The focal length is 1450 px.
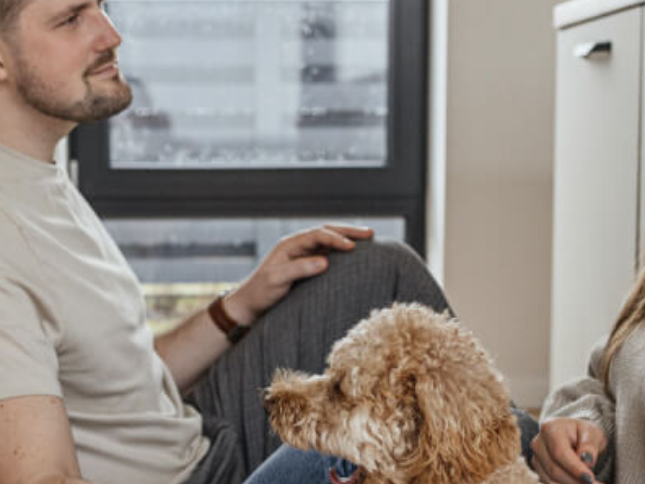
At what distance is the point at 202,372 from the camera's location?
2147mm

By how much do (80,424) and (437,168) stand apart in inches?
96.4

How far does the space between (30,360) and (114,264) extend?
1.08 feet

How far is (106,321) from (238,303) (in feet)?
1.24

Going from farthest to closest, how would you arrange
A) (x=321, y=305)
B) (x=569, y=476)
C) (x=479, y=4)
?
(x=479, y=4), (x=321, y=305), (x=569, y=476)

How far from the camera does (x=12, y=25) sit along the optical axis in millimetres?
1854

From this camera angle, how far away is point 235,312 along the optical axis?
2.12 metres

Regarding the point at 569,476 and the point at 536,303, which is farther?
the point at 536,303

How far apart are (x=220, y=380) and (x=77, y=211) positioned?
0.35 meters

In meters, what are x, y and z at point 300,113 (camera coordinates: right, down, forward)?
(-0.06, -0.37, 4.23)

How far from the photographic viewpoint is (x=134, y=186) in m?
4.15

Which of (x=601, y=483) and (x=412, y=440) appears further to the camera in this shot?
(x=601, y=483)

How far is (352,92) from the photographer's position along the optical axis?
13.9ft

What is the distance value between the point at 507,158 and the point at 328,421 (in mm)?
2721

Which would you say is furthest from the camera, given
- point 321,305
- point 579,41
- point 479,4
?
point 479,4

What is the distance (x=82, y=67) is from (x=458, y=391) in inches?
31.1

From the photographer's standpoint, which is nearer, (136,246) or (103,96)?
(103,96)

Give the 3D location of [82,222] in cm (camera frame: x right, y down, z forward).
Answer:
(-31, -2, 187)

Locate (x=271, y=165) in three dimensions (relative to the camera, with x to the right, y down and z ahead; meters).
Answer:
(-0.15, -0.22, 4.20)

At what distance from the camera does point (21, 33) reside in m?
1.85

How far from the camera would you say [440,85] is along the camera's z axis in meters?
4.07

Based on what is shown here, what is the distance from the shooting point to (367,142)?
424 cm

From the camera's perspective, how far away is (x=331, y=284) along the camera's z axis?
2040 millimetres
